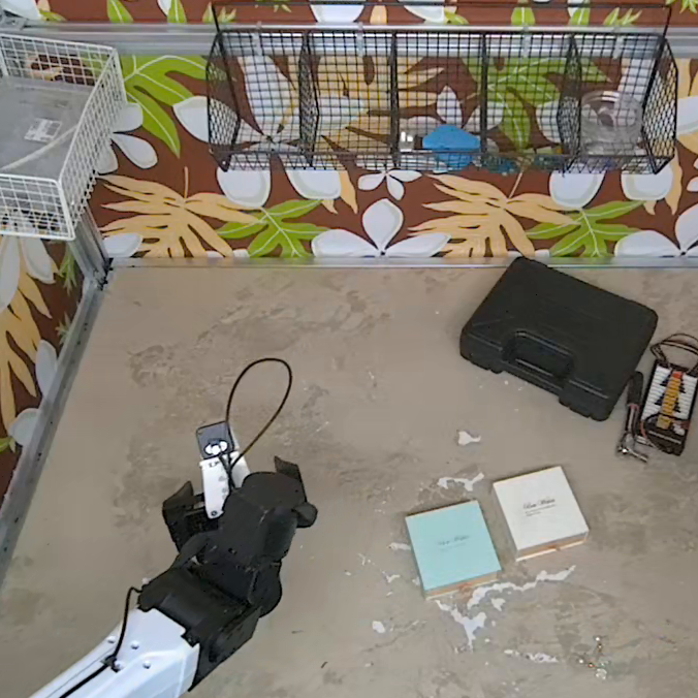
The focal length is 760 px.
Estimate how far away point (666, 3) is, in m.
0.930
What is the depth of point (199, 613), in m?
0.601
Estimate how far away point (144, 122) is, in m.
1.069
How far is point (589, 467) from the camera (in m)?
0.998
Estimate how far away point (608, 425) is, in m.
1.030
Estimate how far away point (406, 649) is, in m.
0.853
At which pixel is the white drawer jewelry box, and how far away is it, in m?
(540, 509), 0.924 m
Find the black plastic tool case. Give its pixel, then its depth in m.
(581, 342), 1.064 m
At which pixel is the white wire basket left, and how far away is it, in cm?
(7, 137), 86.3 cm
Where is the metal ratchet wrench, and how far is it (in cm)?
(632, 444), 100.3 cm
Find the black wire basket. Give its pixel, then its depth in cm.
(330, 89), 100.1 cm
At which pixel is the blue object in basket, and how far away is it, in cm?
(451, 146), 95.6 cm
